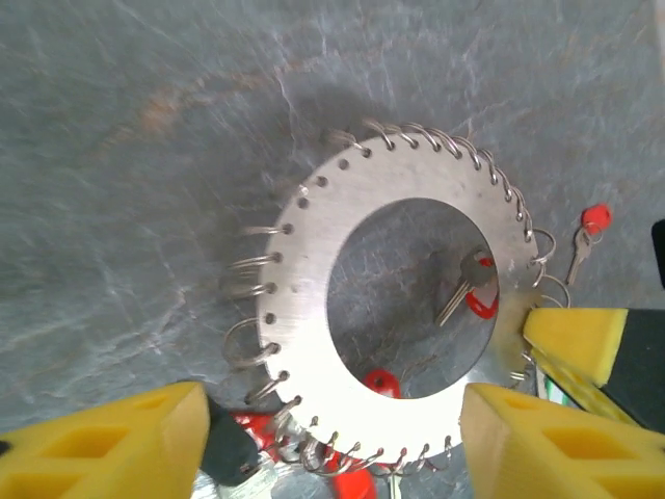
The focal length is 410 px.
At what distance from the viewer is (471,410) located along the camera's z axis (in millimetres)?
88

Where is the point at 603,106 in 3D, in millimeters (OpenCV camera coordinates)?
(259, -135, 380)

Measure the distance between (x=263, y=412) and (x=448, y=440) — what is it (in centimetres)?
8.4

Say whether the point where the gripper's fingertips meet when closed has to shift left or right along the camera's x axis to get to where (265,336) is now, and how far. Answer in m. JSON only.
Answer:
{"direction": "left", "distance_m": 0.024}

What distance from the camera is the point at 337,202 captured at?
0.514 ft

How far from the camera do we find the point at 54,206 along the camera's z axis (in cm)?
14.4

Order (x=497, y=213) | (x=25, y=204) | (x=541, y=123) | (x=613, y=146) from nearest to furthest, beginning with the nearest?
(x=25, y=204) < (x=497, y=213) < (x=541, y=123) < (x=613, y=146)

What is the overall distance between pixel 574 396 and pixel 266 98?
0.21m

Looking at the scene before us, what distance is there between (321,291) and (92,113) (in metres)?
0.11

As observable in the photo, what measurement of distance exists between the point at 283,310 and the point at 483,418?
8.4 centimetres

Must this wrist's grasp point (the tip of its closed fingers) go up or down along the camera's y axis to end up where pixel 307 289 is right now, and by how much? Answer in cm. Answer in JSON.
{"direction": "up", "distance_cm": 2.0}

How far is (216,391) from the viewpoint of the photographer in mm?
171

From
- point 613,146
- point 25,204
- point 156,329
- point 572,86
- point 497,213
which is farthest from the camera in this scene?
point 613,146

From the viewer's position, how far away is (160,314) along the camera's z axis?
0.16 metres

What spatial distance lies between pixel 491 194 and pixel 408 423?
10.8 cm

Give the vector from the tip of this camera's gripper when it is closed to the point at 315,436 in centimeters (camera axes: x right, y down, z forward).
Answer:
(-0.6, 3.7, 6.5)

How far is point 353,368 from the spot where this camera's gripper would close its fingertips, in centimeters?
12.0

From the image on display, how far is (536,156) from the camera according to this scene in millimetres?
313

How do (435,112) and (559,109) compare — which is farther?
(559,109)

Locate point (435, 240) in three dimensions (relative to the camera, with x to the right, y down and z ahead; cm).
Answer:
(6.6, -0.6, 24.8)

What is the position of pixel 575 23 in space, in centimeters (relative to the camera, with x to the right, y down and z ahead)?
(21.9, -20.1, 35.8)

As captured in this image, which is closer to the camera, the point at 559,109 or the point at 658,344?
the point at 658,344

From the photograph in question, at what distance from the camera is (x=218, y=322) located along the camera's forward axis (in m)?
0.17

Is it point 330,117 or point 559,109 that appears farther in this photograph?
point 559,109

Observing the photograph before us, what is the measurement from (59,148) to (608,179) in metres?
0.43

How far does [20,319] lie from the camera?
137mm

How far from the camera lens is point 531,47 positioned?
318mm
